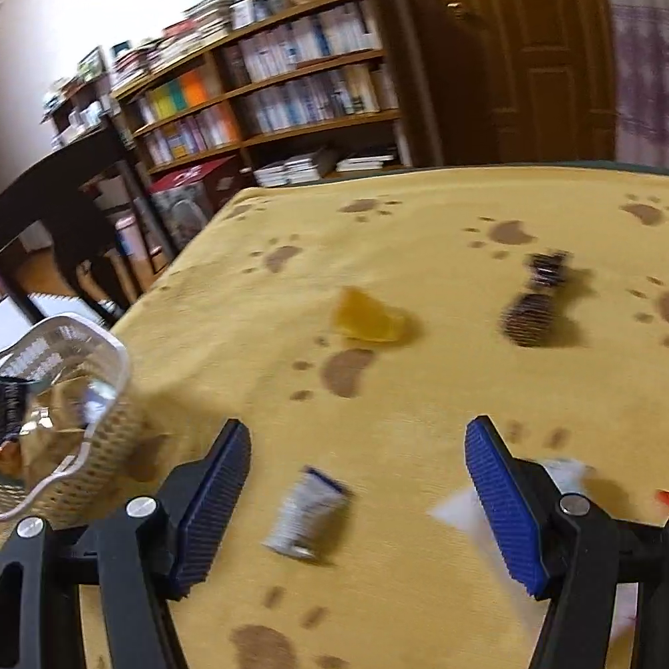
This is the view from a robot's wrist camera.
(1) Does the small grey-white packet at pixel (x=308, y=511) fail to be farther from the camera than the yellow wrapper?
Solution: yes
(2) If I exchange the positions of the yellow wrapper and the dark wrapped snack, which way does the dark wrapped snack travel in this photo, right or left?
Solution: left
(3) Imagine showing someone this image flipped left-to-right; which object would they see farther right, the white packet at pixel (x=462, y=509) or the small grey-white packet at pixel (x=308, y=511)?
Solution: the small grey-white packet
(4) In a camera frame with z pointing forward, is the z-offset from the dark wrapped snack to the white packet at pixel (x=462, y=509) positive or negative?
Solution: negative
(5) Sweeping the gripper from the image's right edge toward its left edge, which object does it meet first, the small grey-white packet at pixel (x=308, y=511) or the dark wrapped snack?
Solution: the dark wrapped snack
